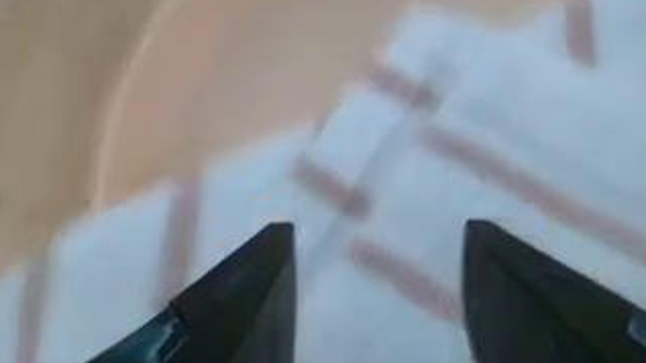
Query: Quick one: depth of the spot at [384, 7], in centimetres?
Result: approx. 21.4 centimetres
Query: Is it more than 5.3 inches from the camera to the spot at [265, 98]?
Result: yep
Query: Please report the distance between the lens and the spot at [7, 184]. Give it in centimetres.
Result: approx. 21.7 centimetres
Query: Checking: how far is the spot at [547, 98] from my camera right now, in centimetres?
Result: approx. 16.3 centimetres
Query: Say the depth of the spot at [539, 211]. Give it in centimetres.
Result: approx. 15.6 centimetres
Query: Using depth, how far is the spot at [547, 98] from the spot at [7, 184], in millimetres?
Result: approx. 170 millimetres
